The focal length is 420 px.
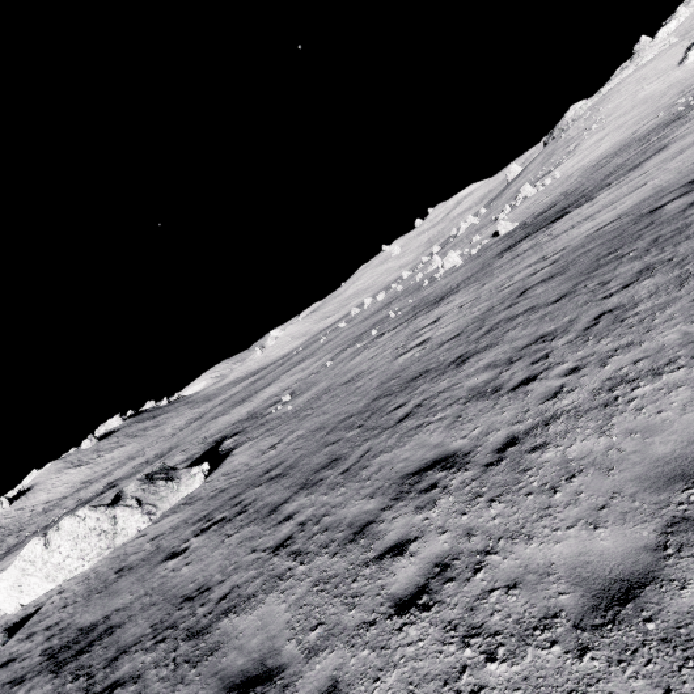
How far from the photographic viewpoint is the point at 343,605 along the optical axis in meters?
5.34

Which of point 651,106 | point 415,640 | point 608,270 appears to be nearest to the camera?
point 415,640

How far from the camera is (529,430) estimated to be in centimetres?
640

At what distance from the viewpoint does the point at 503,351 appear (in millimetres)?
10212

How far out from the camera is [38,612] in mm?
14655

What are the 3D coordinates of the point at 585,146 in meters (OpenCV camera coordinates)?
(30.29, -25.26, 54.36)

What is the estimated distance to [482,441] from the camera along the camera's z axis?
694 centimetres

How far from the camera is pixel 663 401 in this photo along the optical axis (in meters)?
5.16

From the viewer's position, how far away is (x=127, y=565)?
1395 centimetres

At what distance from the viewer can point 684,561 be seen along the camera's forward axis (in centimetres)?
331

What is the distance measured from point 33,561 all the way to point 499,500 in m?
19.3

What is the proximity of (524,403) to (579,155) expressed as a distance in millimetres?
56833

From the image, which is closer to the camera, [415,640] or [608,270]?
[415,640]

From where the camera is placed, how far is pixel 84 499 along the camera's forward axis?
4648cm

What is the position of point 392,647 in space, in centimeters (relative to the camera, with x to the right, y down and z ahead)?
(48, 318, 425)

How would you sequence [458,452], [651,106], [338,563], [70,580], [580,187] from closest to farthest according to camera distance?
[338,563] < [458,452] < [70,580] < [580,187] < [651,106]

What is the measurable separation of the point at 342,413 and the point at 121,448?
73628 millimetres

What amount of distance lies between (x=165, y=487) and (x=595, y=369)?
19119mm

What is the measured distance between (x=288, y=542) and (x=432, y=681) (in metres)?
4.83

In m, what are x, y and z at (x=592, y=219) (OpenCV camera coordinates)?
(10.91, -5.60, 18.88)

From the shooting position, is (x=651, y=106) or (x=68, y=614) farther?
(x=651, y=106)

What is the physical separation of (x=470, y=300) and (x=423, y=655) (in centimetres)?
1675

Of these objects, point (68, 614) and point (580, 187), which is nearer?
point (68, 614)
